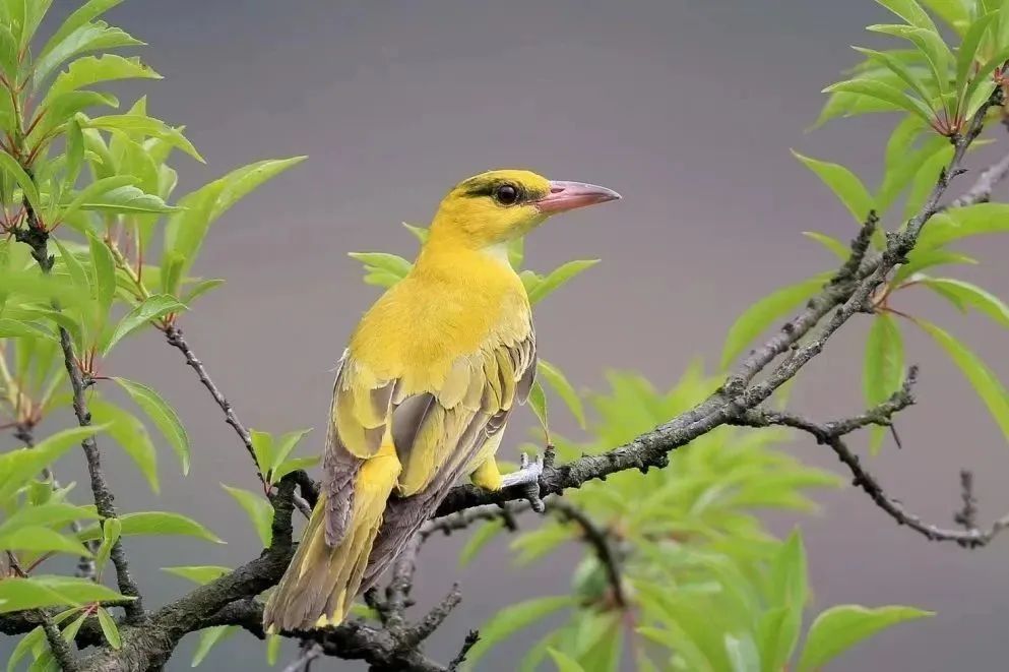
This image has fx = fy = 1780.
Prompt: Find the true width of the bird perched on branch at (426,393).
Response: ~0.095 m

Prompt: Can you tell how far the bird perched on branch at (426,393) is from the camera?
Response: ~0.750 m

